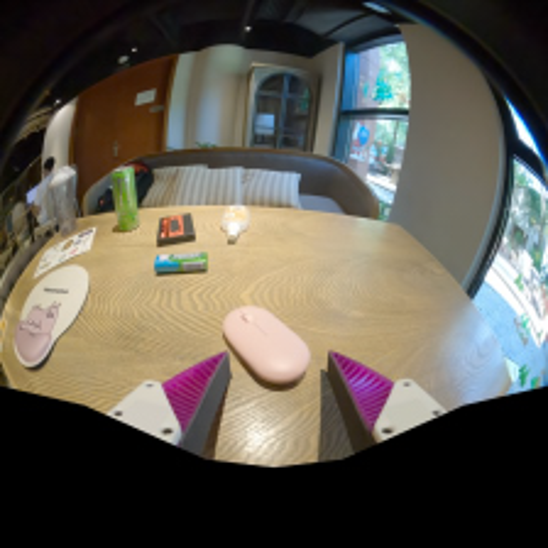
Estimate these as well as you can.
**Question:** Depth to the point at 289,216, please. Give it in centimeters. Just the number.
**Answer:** 52.8

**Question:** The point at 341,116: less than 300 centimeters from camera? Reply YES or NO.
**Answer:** YES

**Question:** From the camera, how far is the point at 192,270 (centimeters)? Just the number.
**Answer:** 30.8

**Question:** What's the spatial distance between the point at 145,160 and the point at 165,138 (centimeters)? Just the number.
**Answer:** 128.3

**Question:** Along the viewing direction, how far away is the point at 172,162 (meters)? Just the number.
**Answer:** 1.272

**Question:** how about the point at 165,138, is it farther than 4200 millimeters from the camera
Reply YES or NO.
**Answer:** NO

